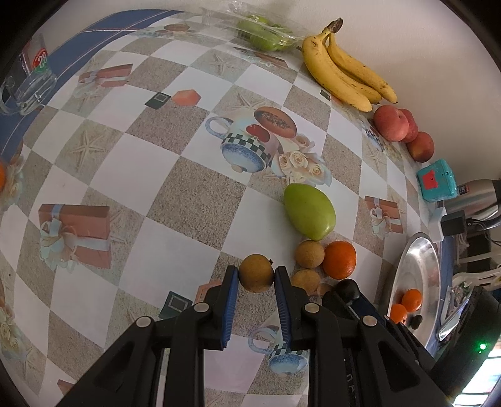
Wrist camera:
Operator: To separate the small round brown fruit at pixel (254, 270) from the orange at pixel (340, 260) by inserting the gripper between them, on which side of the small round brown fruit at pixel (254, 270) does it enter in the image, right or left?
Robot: right
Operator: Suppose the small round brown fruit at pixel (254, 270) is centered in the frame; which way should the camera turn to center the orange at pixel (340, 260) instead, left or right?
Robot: right
